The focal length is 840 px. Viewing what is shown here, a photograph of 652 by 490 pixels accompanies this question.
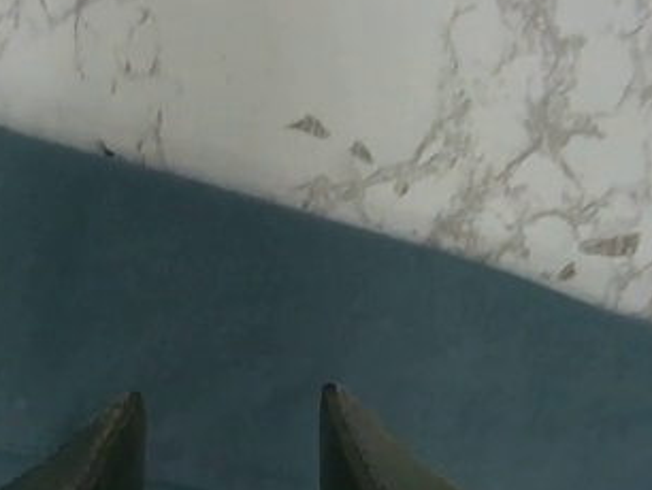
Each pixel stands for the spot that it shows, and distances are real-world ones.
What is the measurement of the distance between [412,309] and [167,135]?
0.102 metres

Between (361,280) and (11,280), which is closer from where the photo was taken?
(11,280)

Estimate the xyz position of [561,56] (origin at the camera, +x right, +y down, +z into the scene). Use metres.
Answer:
(0.083, -0.067, 0.314)

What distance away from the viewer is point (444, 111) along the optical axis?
11.67 inches

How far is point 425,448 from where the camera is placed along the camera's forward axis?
29.4 centimetres

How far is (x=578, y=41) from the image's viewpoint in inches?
12.49

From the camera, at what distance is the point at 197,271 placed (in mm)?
262

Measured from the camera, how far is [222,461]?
0.266m

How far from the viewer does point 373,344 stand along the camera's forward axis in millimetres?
286

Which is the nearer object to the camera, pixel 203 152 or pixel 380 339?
pixel 203 152

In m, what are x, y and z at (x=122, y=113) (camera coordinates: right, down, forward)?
(-0.063, -0.040, 0.255)

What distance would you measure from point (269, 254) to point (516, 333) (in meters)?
0.097

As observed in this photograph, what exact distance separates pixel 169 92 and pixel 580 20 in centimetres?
15.5

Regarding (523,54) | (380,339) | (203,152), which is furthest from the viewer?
(523,54)

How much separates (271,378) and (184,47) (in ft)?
0.357

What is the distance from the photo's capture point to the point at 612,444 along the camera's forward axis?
12.72 inches

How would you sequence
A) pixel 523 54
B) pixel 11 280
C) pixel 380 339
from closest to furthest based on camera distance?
pixel 11 280, pixel 380 339, pixel 523 54

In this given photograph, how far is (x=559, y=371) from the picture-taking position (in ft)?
1.029

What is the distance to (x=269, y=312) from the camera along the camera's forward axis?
0.272 meters

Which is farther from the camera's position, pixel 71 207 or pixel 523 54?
pixel 523 54

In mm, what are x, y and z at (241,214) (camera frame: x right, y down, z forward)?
(-27, -10, 267)

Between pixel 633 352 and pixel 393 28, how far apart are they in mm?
151

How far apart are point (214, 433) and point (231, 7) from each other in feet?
0.446
